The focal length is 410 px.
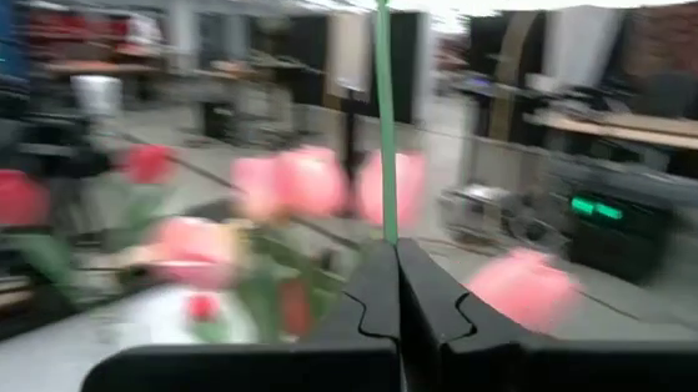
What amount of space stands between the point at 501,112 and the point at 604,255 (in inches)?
45.43

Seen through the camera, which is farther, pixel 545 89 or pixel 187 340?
pixel 545 89

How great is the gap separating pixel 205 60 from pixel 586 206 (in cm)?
443.4

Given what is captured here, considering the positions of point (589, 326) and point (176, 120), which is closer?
point (589, 326)

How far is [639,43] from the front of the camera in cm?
250.4

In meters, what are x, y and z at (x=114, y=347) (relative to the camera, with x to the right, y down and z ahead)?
(-0.322, 0.208, 0.556)

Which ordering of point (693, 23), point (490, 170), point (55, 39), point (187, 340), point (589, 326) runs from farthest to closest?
point (55, 39), point (490, 170), point (693, 23), point (589, 326), point (187, 340)

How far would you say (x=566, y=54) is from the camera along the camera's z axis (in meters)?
2.572

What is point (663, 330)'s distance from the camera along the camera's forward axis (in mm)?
1947

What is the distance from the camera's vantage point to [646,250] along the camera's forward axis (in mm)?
2375

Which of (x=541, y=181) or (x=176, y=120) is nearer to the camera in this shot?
(x=541, y=181)

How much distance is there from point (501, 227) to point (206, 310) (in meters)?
2.676

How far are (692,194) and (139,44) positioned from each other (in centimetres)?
553.2

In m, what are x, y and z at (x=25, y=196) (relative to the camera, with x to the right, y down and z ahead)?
(-0.233, 0.000, 0.291)

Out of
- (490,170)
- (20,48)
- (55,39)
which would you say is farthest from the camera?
(55,39)

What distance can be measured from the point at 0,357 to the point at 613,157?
10.349ft

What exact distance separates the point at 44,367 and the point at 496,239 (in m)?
2.648

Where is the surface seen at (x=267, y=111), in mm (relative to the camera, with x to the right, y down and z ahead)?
(-1016, -1057, 5067)

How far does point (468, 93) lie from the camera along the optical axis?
294.0cm

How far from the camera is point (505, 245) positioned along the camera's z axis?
269.2 cm

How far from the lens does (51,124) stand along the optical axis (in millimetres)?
434

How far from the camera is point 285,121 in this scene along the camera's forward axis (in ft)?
16.561

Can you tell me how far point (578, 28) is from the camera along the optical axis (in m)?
2.522
